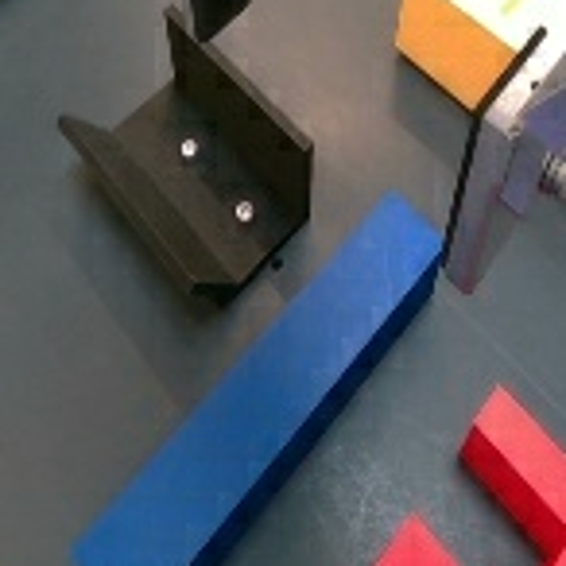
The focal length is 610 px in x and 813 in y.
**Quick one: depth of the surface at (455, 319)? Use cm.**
Around 32.9 centimeters.

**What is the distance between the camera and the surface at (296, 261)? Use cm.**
I'd estimate 34.6 centimeters.

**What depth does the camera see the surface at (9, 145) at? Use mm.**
The depth is 385 millimeters.

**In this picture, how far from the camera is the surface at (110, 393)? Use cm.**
That's 31.6 centimeters.

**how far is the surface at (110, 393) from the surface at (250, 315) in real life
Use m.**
About 0.079 meters apart.

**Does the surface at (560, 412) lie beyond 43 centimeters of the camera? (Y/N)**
N

